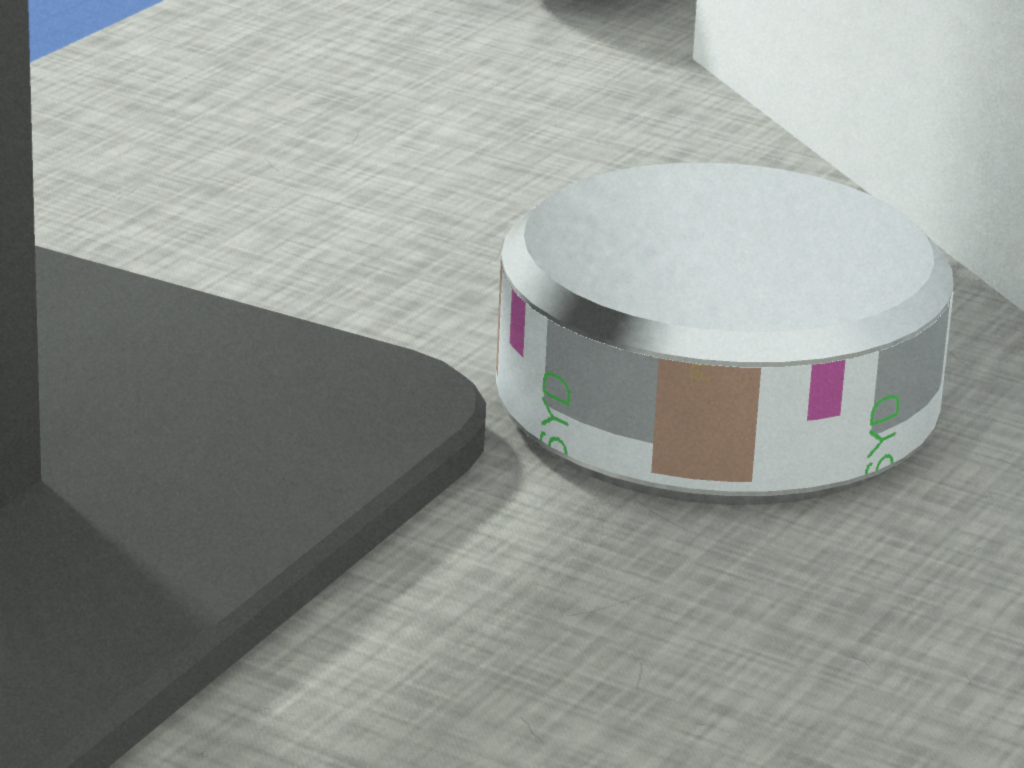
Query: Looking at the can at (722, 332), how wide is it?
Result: 83 mm
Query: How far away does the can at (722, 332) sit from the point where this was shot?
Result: 592 mm
